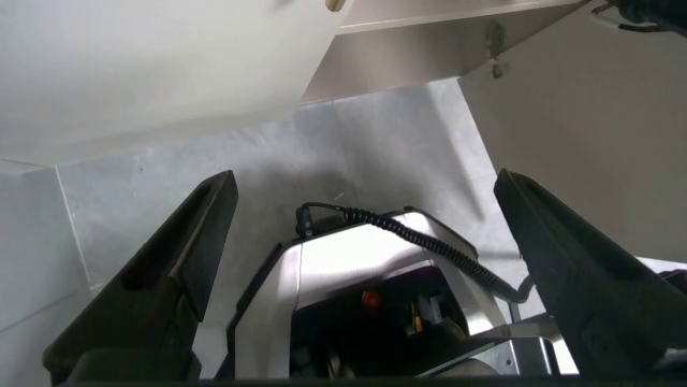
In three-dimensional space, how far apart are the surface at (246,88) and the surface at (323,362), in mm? ~449 mm
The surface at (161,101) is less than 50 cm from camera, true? yep
